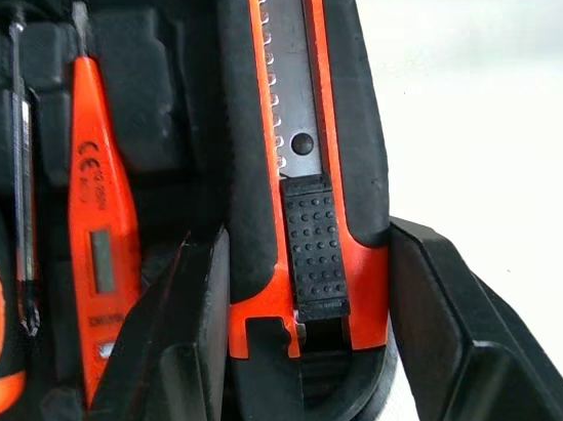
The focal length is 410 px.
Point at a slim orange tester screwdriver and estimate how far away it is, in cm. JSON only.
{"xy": [93, 209], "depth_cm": 11.1}
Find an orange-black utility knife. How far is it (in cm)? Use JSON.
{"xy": [298, 159], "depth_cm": 10.2}
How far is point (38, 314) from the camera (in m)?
0.111
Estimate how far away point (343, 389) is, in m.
0.095
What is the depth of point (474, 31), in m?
0.145
